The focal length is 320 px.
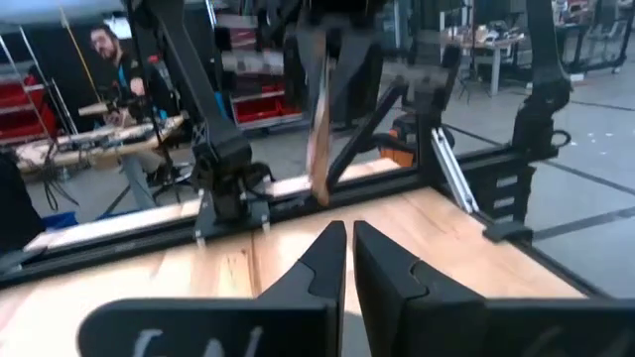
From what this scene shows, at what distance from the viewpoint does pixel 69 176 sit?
359.2 centimetres

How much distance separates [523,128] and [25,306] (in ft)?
2.86

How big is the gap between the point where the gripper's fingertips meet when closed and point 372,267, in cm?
3.1

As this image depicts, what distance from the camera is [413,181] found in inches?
23.14

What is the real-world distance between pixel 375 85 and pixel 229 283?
0.32 m

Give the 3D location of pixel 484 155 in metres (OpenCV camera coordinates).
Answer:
(0.329, -0.052, 0.640)

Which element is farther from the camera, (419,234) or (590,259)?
(590,259)

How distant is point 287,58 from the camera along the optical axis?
0.747ft

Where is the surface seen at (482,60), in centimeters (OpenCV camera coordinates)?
(222.7, -165.1, 436.9)

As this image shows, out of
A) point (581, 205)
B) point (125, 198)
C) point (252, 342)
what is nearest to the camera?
point (252, 342)

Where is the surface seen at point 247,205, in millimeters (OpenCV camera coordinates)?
(-127, 43, 561)

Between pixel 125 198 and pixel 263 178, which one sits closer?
pixel 263 178

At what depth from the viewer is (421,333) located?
5.3 centimetres

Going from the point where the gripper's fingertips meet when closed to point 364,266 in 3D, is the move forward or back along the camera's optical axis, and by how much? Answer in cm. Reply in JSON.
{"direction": "back", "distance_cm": 2.3}

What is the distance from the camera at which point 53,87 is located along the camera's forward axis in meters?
3.74

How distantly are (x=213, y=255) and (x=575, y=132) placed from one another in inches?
140.79

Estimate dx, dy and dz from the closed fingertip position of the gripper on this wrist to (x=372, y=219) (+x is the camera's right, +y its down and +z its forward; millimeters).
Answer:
(74, 42, 408)

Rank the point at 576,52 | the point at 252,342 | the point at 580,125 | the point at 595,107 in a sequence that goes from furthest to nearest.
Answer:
the point at 576,52
the point at 595,107
the point at 580,125
the point at 252,342

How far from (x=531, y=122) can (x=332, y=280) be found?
2.274 ft

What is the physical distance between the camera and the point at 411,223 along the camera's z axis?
492 millimetres

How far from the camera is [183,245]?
1.723 feet

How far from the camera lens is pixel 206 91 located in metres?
0.48

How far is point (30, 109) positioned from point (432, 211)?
15.397ft

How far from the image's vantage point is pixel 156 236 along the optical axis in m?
0.54

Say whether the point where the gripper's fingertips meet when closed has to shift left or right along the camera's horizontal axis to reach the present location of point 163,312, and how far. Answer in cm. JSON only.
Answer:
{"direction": "left", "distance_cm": 2.7}

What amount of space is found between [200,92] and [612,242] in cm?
201.2

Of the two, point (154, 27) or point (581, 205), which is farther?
point (581, 205)
